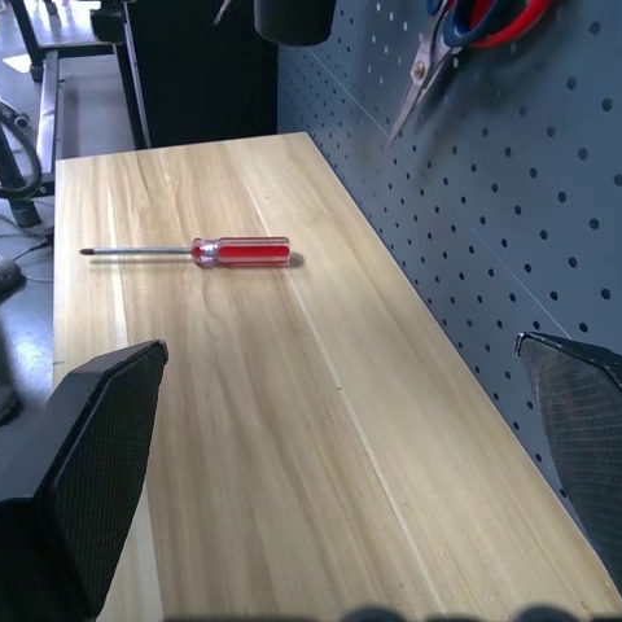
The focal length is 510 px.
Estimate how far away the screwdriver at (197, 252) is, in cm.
44.9
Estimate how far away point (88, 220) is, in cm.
48.8
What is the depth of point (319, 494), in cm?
30.4
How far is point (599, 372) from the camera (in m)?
0.078
